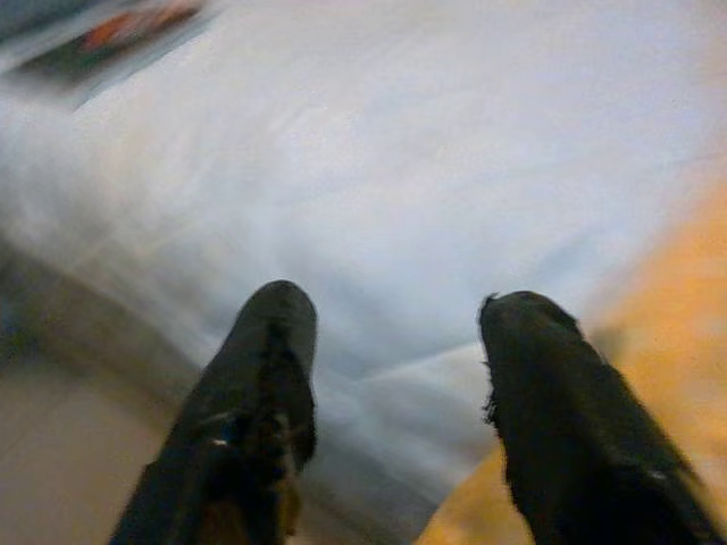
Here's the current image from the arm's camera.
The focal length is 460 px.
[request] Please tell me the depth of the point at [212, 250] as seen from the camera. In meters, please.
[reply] 0.303 m
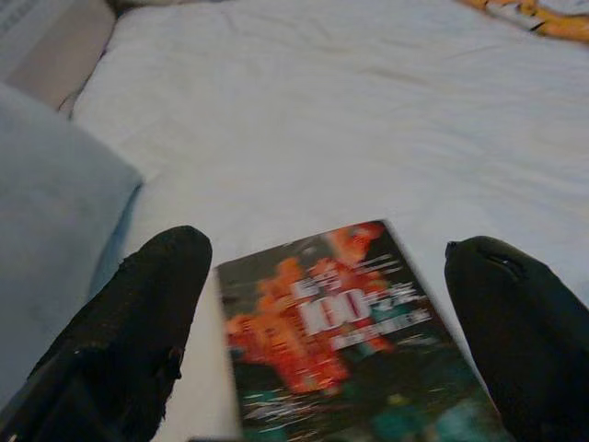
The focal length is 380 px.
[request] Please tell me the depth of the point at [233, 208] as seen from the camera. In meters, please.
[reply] 0.371 m
